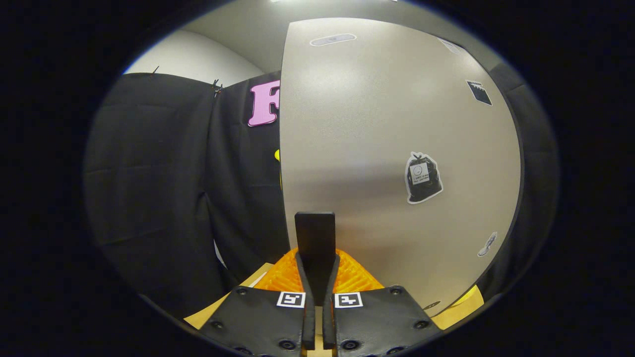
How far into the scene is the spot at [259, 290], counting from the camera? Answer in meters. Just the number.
0.060
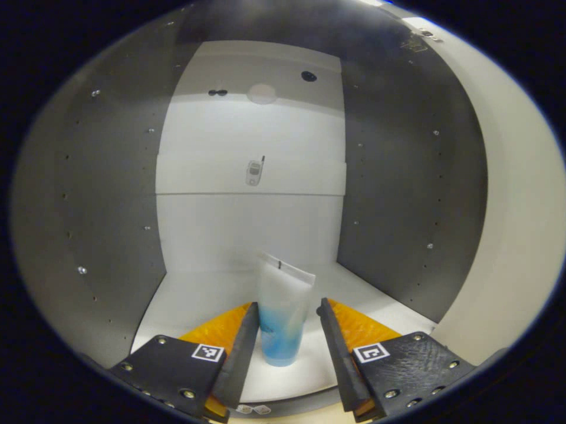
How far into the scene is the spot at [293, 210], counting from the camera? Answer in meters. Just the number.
0.358
